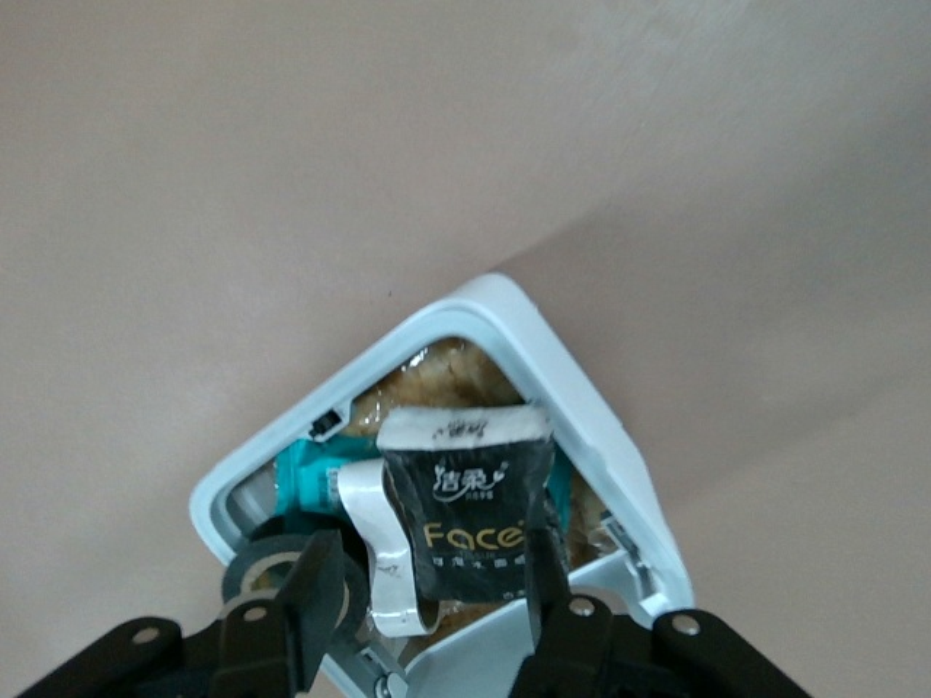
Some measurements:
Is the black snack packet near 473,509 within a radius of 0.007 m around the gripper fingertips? No.
